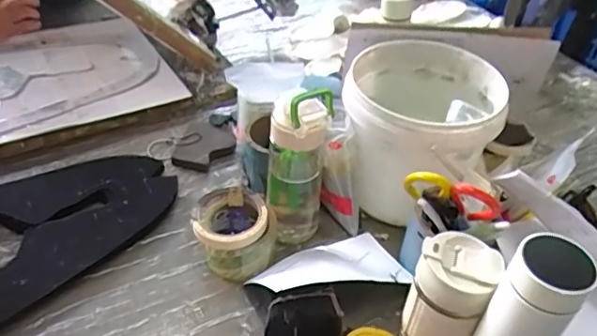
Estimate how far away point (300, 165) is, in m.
0.642
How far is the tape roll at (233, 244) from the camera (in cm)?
68.2
